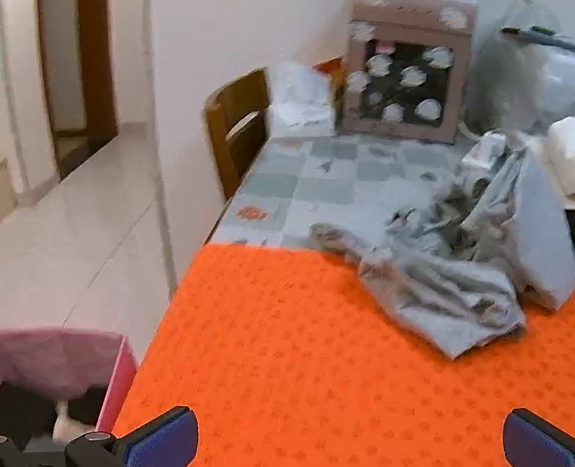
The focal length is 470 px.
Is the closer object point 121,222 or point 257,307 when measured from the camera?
point 257,307

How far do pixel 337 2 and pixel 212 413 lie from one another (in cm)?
106.7

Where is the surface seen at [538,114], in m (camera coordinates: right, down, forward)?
(0.502, -0.262, 0.851)

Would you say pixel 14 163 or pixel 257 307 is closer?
pixel 257 307

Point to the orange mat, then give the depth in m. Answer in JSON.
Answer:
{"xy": [297, 376], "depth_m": 0.440}

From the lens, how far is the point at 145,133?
3527 millimetres

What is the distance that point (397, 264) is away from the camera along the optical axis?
49.0cm

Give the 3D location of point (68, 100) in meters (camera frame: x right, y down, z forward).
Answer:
(-1.800, -1.113, 3.454)

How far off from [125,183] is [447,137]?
7.122ft

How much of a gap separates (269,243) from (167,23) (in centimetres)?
88.9

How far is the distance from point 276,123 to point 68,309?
4.010 ft

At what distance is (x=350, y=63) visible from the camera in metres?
1.00

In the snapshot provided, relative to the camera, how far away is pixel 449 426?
0.38 m

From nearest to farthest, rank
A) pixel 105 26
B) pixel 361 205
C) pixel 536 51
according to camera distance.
pixel 361 205
pixel 536 51
pixel 105 26

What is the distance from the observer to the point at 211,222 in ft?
4.89

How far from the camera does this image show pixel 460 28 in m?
0.90

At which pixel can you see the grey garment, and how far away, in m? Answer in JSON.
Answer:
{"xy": [448, 275], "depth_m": 0.469}

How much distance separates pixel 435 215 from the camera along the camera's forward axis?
615mm

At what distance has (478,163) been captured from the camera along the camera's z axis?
0.87 metres
